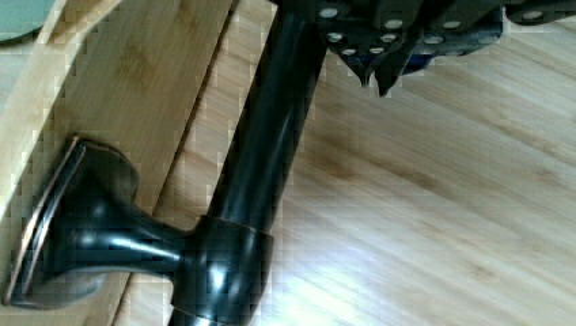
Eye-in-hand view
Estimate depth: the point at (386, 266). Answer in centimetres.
19.7
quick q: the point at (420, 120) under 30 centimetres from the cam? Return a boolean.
true
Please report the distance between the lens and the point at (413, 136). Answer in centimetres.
21.2
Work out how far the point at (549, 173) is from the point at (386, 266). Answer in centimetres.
9.2
